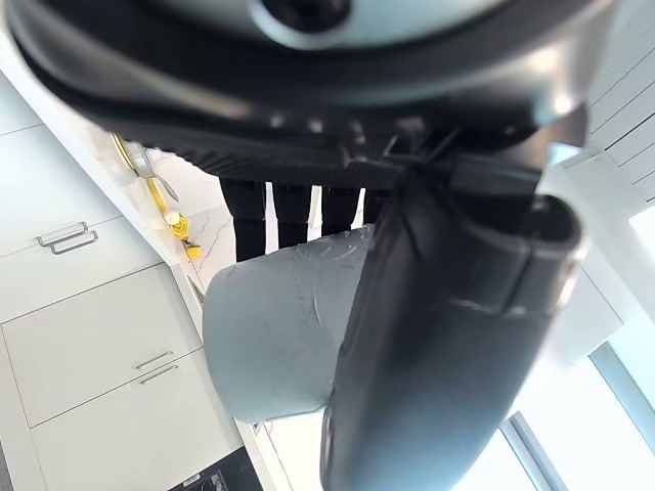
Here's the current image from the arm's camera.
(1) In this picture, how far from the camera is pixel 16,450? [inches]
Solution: about 43.7 in
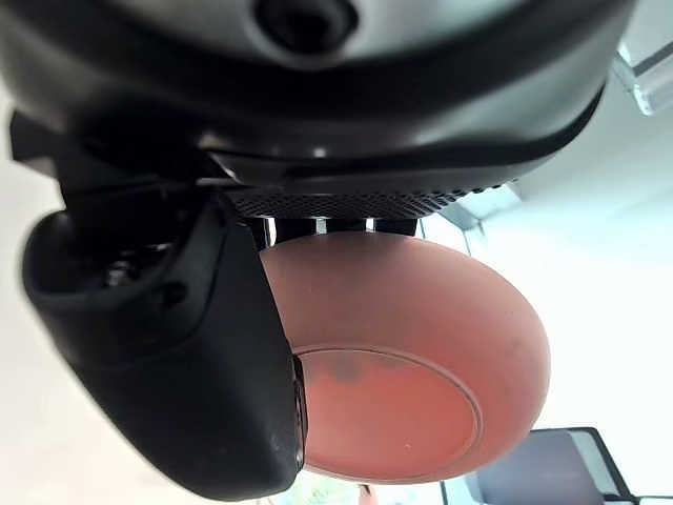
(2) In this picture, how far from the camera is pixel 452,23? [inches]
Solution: about 1.7 in
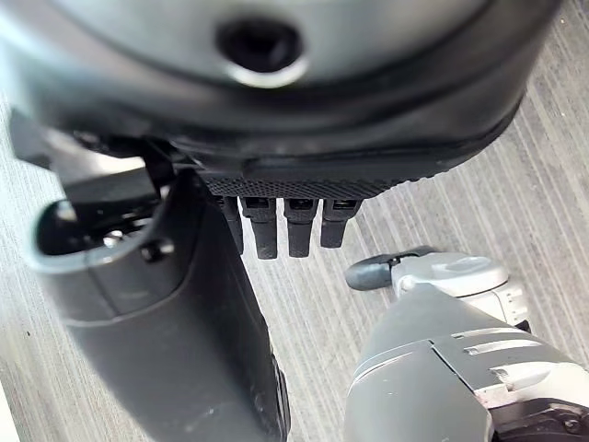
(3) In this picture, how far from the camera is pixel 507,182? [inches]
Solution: about 21.1 in
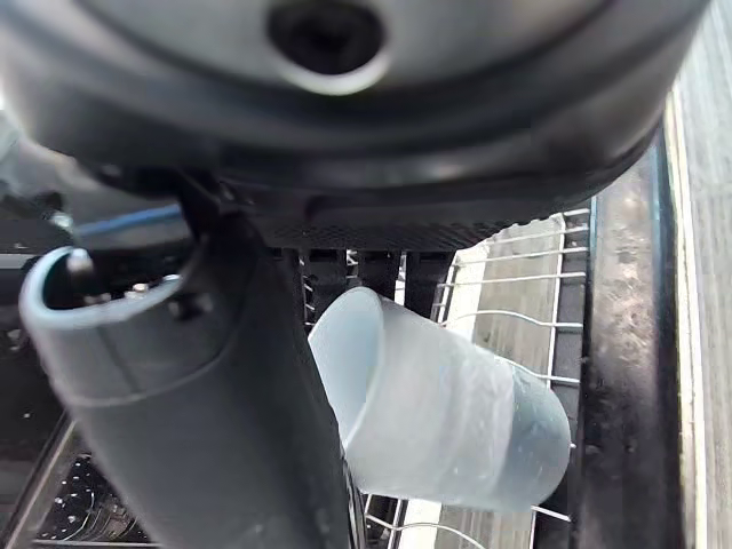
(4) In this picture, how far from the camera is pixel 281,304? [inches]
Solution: about 2.6 in
